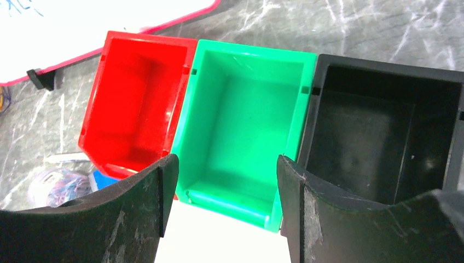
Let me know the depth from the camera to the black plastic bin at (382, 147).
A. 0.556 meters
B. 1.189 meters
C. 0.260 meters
C. 0.260 meters
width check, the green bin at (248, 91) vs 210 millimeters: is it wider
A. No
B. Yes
A. No
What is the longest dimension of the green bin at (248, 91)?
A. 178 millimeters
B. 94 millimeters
A. 178 millimeters
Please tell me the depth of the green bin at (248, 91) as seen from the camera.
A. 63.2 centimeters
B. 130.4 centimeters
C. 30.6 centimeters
C. 30.6 centimeters
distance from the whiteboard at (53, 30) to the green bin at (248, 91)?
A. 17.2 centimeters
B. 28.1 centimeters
B. 28.1 centimeters
